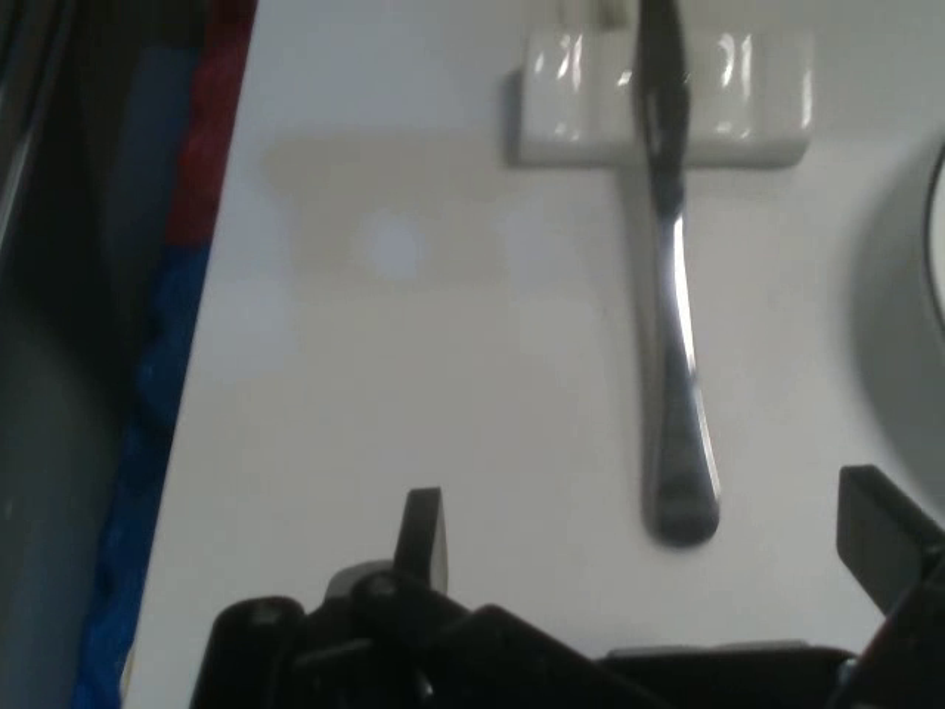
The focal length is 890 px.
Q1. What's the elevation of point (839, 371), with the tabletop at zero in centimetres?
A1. 0.0

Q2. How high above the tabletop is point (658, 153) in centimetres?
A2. 1.5

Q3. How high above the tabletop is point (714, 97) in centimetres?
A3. 1.8

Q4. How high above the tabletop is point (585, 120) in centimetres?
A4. 1.6

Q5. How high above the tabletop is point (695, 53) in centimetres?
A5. 2.1

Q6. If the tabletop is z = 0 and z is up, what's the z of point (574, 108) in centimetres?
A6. 1.6

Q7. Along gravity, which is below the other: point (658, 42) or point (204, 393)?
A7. point (204, 393)

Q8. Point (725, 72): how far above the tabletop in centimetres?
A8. 1.9

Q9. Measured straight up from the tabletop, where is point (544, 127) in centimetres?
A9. 1.5

